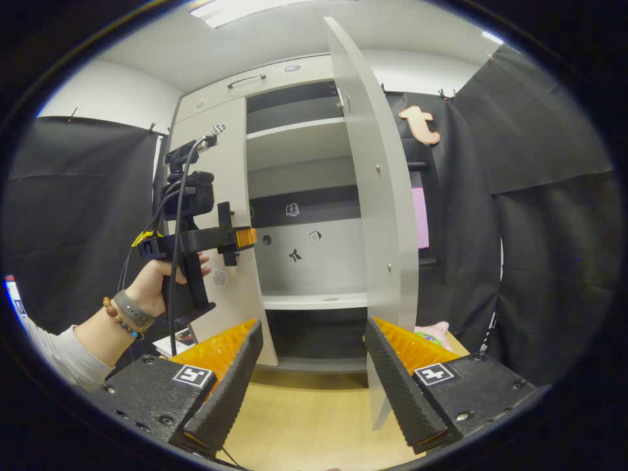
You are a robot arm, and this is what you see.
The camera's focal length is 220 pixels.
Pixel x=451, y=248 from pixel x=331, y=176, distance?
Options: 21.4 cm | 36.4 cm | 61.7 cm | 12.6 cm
61.7 cm
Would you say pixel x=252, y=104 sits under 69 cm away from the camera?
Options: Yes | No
Yes
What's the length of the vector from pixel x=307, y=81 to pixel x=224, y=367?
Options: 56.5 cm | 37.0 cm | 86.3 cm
56.5 cm
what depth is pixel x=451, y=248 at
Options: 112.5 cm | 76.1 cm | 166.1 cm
76.1 cm
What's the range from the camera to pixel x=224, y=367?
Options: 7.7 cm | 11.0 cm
7.7 cm
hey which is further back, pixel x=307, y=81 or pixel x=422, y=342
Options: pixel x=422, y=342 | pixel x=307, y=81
pixel x=307, y=81
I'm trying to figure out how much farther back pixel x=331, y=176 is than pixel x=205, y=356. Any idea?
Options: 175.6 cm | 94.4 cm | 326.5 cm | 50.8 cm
50.8 cm
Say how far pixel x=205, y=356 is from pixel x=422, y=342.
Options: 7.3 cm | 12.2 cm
12.2 cm
